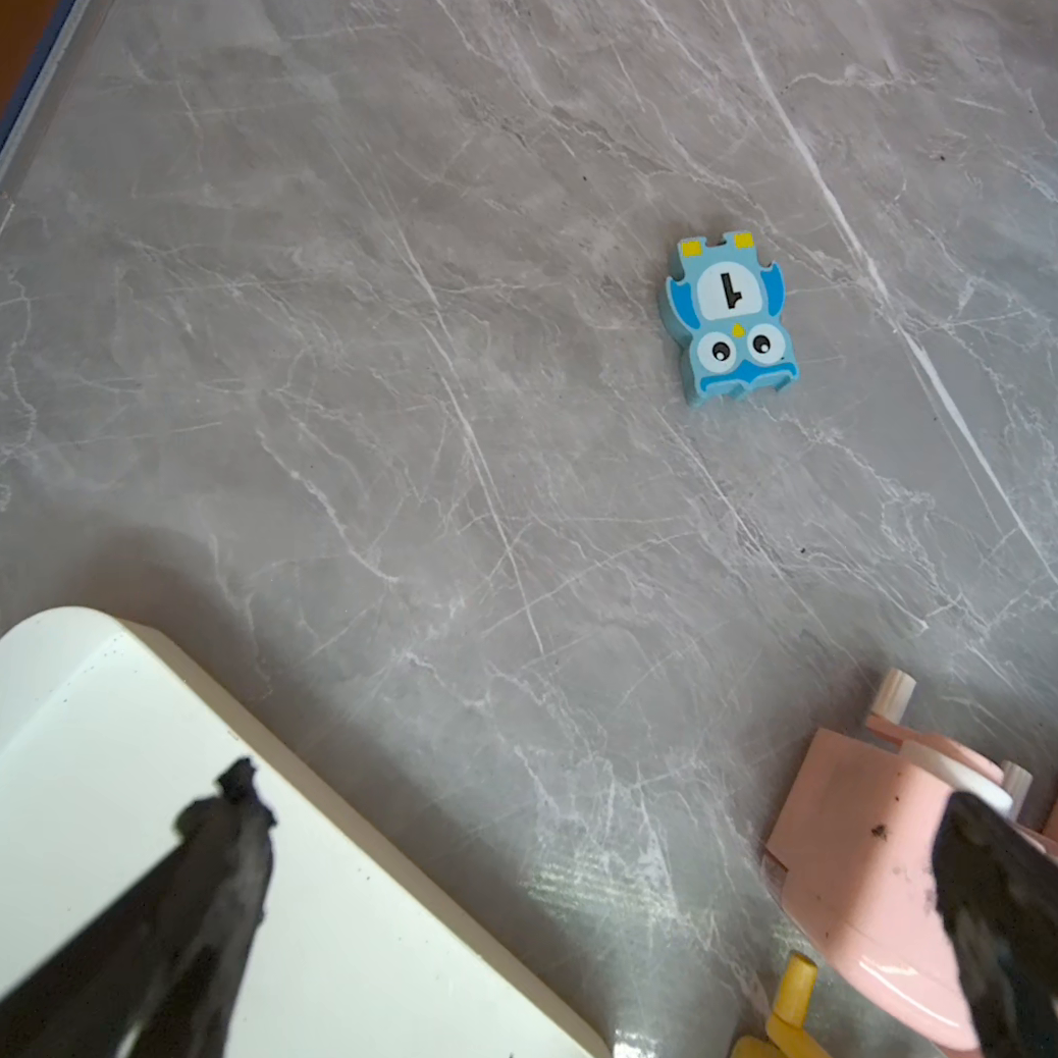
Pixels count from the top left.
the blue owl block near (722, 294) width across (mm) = 54
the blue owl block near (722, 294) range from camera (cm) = 30.5
